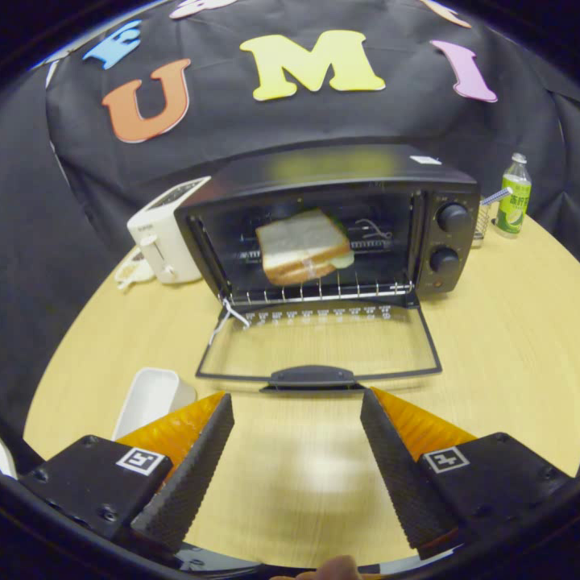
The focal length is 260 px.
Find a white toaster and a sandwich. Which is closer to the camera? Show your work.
White toaster: pixel (166, 234), depth ≈ 34.3 cm
Sandwich: pixel (303, 246), depth ≈ 27.4 cm
Compare the depths: 27.4 < 34.3
Closer: sandwich
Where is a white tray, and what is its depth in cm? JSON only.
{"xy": [147, 400], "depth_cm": 23.3}
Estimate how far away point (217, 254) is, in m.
0.288
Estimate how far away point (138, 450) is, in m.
0.064
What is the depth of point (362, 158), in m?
0.266
